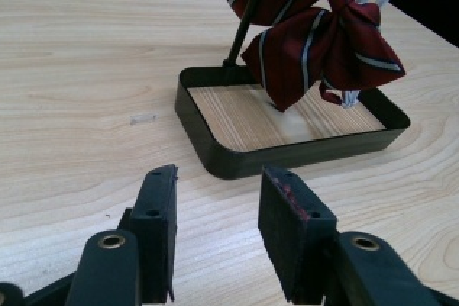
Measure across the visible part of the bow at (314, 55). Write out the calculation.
True size: about 11.6 cm
Endpoints: (242, 55), (396, 55)
Apparent size = 396 - 242 = 154 px
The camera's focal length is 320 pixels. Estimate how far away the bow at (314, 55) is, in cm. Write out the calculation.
Distance from the camera = focal length * true size / apparent size = 320 * 11.6 / 154 = 24.1 cm
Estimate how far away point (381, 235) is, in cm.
22.8
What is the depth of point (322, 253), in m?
0.075
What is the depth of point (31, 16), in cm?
31.3
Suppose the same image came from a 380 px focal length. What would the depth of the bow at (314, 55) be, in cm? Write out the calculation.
Distance from the camera = focal length * true size / apparent size = 380 * 11.6 / 154 = 28.6 cm
